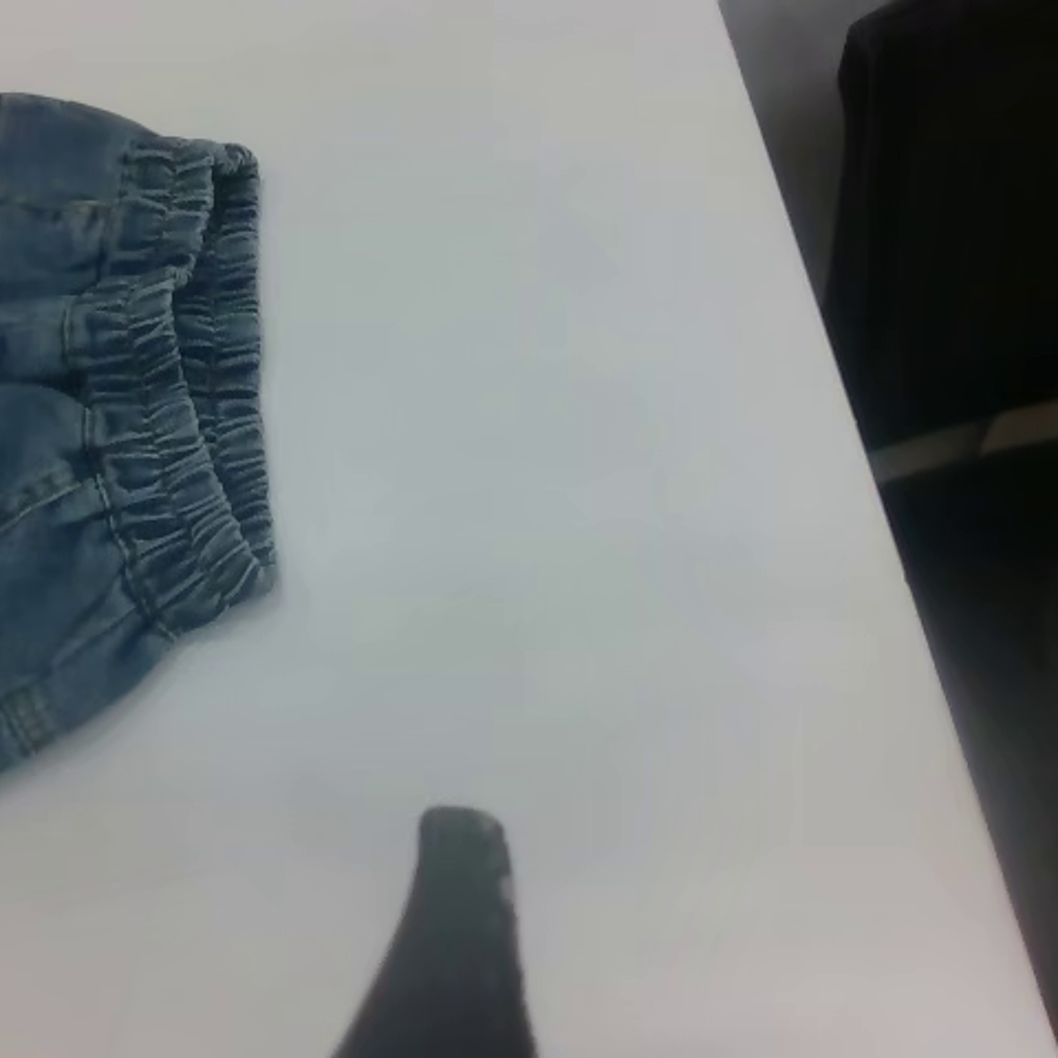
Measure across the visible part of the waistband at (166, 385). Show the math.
True size ≈ 6.6 cm
Edge pixels: (84, 389), (256, 381)
Apparent size = sqrt((256 - 84)^2 + (389 - 381)^2) = 172 px
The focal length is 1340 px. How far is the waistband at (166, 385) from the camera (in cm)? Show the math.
Depth = focal length * true size / apparent size = 1340 * 6.6 / 172 = 51.4 cm
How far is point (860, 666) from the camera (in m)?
0.457
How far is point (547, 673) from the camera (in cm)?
46.2
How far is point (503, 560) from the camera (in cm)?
48.7
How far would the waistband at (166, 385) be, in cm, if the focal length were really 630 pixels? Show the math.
Depth = focal length * true size / apparent size = 630 * 6.6 / 172 = 24.2 cm
